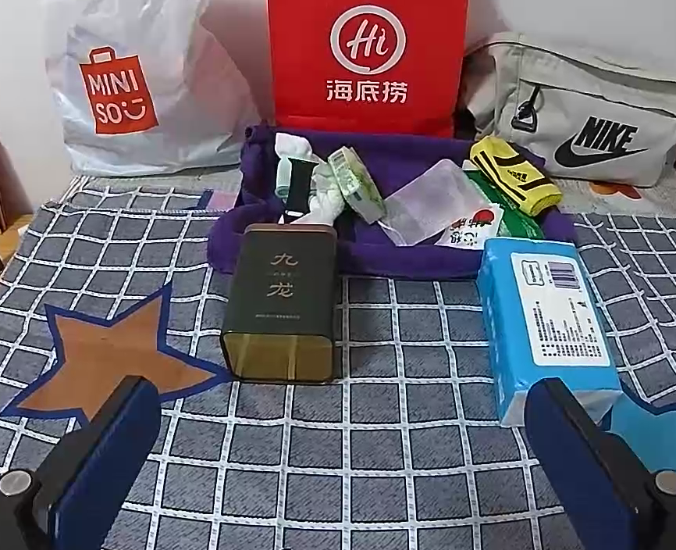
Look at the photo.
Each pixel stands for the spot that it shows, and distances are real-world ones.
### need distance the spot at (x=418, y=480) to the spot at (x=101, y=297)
~32.2 cm

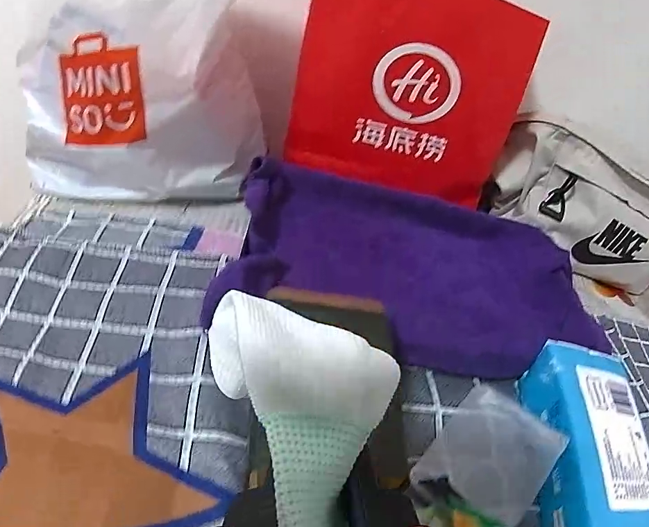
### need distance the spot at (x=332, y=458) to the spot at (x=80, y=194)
~40.9 cm

